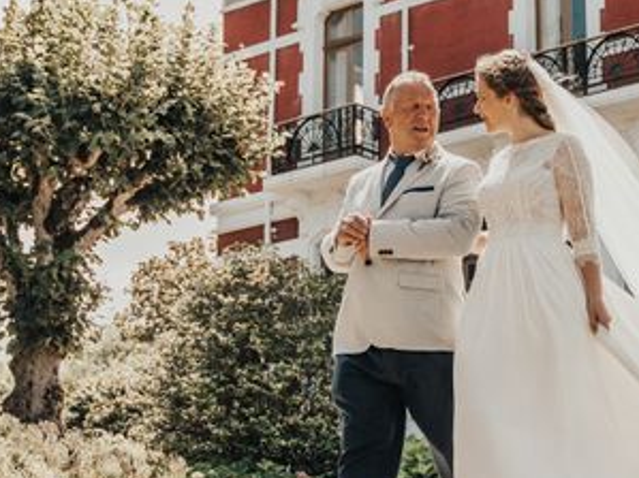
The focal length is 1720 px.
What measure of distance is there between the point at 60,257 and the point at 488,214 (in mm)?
12465

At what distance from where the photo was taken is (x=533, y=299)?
7.36 m

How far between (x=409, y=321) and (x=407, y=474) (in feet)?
24.0

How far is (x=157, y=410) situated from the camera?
20224 millimetres

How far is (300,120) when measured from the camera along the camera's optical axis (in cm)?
2607

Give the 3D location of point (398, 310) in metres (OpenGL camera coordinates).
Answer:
(0.33, -0.30, -7.17)

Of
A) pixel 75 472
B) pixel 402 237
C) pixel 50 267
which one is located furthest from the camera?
pixel 50 267

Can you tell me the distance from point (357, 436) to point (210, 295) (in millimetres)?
13530

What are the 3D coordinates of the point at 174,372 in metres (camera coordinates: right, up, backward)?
(-1.70, -1.56, -20.40)

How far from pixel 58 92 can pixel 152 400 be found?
3.80 m

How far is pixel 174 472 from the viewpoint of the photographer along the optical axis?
13.8 m

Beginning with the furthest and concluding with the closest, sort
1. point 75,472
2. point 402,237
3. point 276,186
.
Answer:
point 276,186, point 75,472, point 402,237

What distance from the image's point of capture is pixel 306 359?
65.7 feet

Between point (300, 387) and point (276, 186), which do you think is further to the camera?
point (276, 186)

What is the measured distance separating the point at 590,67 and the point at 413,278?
16.1m

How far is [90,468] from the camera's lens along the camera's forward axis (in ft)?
42.2

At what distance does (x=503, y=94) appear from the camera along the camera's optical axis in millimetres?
7560

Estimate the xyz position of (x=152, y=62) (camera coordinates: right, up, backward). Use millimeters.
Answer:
(-1936, 2052, -20104)

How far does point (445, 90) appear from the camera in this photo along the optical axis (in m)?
24.3

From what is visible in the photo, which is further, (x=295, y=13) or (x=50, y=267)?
(x=295, y=13)

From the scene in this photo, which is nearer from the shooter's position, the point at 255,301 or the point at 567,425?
the point at 567,425

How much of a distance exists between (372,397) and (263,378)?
12.5 meters

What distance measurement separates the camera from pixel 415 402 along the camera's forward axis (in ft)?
23.7
